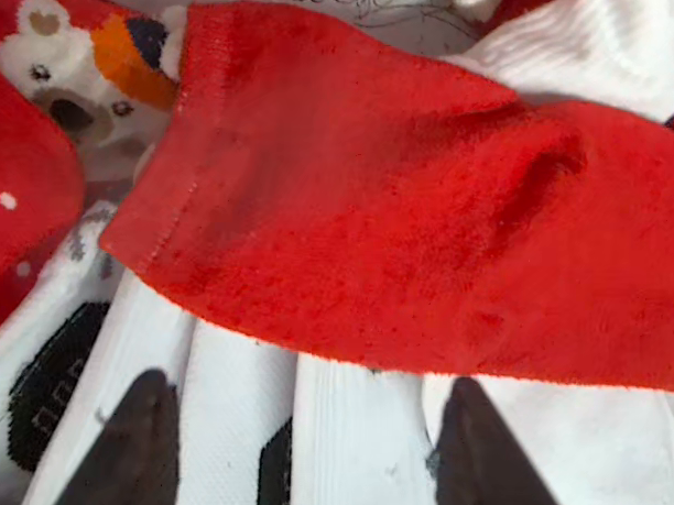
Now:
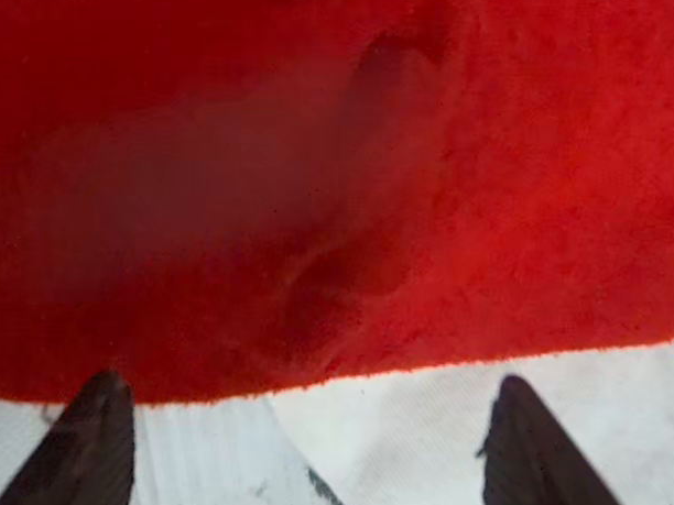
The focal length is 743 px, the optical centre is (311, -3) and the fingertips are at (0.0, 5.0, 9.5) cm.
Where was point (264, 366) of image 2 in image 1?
[450, 354]
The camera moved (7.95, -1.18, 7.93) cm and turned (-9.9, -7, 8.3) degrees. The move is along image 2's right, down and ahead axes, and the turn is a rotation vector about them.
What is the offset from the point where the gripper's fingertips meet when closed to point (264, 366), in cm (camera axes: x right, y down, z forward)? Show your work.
Same point in image 1: (450, 354)
Lens distortion: small
With the camera's turn undone = (450, 354) rotated by (9.9, 7, -8.3) degrees = (575, 187)
Disparity in x = 575 - 264 = 311 px
Pixels from centre = 575 - 311 = 264 px
Depth = (focal length * move right - pixels from centre * move ahead) / disparity = (743 * 7.95 - 264 * 7.93) / 311 = (5906.85 - 2093.52) / 311 = 3813.33 / 311 = 12.3 cm
Right of the camera: about -0.8 cm
Down from the camera: about 5.7 cm
From the fingertips = (right, down, depth) - fingertips = (-0.8, 5.7, 12.3) - (0.0, 5.0, 9.5) = (-0.8, 0.7, 2.8) cm
Between the fingers? no
